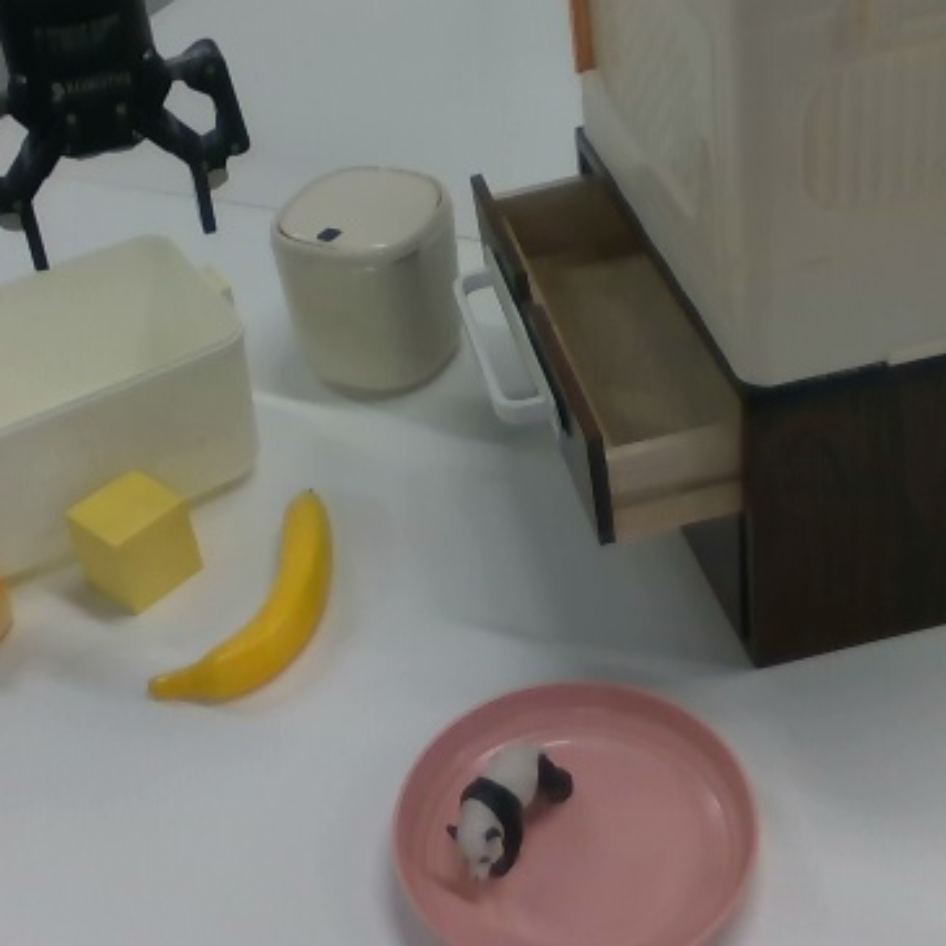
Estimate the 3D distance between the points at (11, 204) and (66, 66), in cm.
9.3
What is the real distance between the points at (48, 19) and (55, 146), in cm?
7.7
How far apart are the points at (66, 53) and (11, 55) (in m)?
0.03
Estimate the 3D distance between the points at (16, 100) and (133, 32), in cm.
7.2
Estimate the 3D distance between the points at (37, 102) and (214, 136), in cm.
9.7
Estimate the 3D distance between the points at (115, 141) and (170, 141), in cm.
2.8
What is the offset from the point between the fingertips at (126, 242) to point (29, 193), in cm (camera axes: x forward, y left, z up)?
-4.5, 4.2, 2.4
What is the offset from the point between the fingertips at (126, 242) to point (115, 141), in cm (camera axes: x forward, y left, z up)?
-4.4, -0.3, 5.1
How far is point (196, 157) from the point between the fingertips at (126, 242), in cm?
6.8
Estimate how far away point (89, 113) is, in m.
0.81
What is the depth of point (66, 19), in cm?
75.8
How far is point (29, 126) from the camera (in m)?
0.81
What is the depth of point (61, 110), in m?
0.80
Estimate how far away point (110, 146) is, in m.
0.82
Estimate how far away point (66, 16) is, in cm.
75.7
